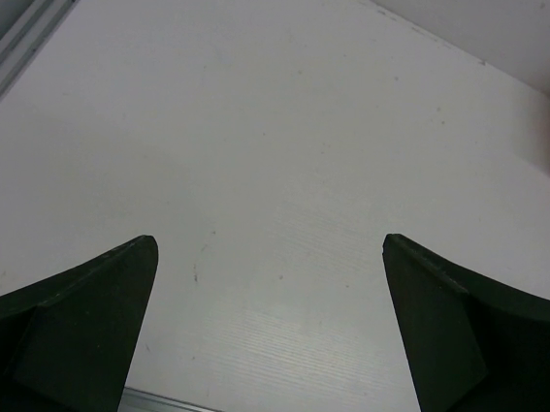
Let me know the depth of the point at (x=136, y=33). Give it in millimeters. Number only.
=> 490
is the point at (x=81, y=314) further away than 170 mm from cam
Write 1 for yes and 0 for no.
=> 0
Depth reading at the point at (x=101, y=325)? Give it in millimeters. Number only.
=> 108
